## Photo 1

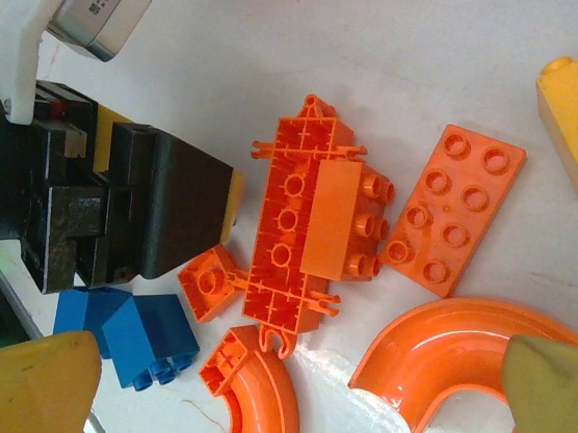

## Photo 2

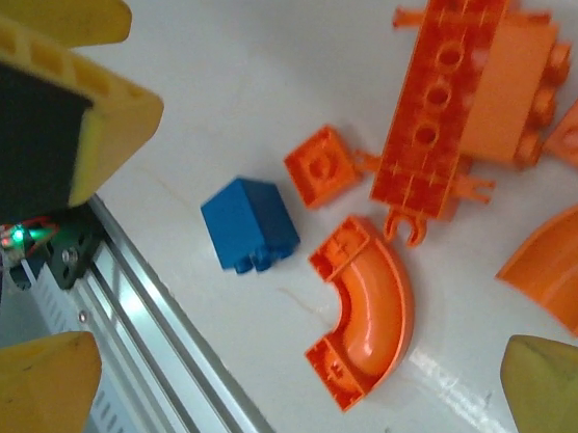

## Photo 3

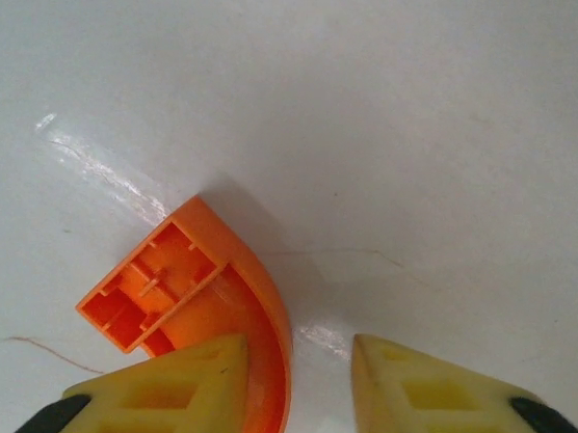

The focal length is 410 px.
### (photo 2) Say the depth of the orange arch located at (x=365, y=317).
7.3 in or so.

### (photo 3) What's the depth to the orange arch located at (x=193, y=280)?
About 3.4 in.

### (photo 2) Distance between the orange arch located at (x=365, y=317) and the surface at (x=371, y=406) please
Looks like 1.8 in.

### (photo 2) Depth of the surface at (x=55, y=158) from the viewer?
Close to 4.1 in.

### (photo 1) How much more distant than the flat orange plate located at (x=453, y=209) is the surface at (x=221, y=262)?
Around 2.2 in deeper.

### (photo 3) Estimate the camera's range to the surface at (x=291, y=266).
I'd estimate 4.0 in.

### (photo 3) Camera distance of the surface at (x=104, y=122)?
Its depth is about 3.8 in.

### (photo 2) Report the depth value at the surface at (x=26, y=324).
Close to 15.9 in.

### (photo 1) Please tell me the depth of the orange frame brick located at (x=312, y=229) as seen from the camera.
It's 6.5 in away.

